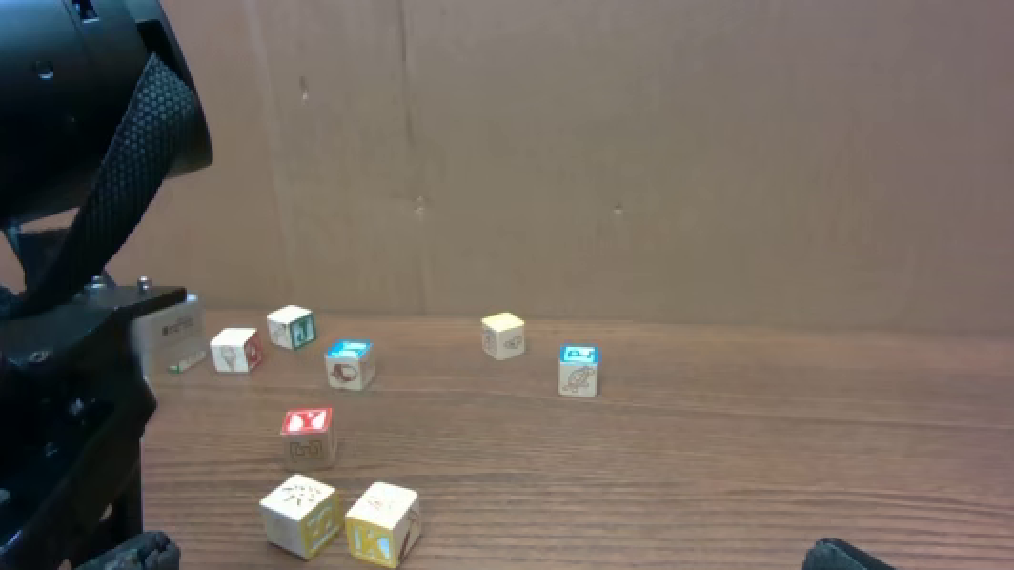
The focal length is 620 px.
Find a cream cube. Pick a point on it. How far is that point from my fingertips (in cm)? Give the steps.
Where the fingertips would meet: at (503, 567), depth ~ 9.5 cm
Cream cube: at (302, 506), depth ~ 33.5 cm
Forward = object depth - fingertip depth = 33.5 - 9.5 = 24.0 cm
Right of the fingertips ~ -11.0 cm
Down from the fingertips ~ 5.5 cm
Distance = sqrt(forward**2 + right**2 + down**2) = sqrt(24.0**2 + (-11.0)**2 + 5.5**2) = 27.0 cm
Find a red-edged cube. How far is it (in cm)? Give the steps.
Location: (309, 439)
Edge pixels: (306, 408), (310, 467)
Apparent size = sqrt((310 - 306)**2 + (467 - 408)**2) = 59 px
Real size ~ 3.9 cm
Depth = focal length * real size / apparent size = 620 * 3.9 / 59 = 41.0 cm
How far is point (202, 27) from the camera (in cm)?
55.8
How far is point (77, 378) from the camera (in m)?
0.19
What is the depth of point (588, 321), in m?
0.63
